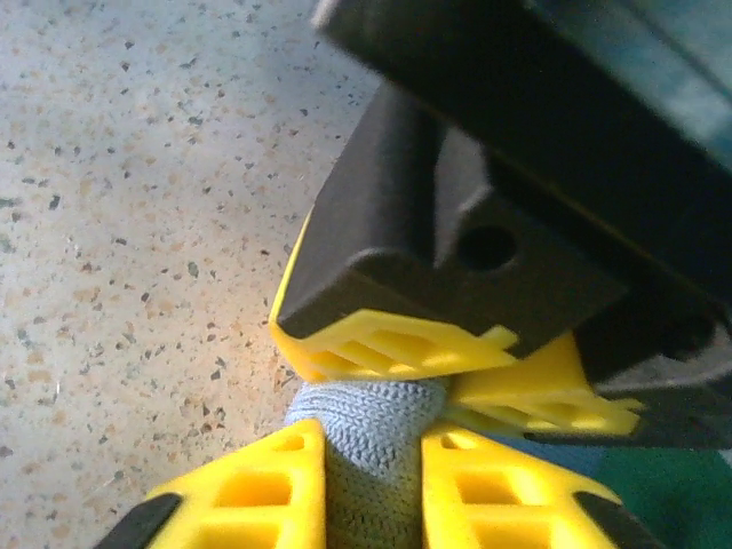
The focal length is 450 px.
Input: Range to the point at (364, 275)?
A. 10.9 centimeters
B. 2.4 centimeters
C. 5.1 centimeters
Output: C.
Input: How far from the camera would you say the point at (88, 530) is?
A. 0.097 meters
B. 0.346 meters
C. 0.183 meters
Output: A.
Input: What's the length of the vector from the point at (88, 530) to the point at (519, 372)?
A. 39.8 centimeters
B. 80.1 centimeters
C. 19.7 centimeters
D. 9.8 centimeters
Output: D.
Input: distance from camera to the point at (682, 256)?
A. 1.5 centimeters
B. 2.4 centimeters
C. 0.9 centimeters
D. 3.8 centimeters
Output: D.
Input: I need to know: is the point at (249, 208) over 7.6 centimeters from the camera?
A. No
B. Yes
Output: B.
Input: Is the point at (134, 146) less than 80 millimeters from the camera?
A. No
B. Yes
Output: A.
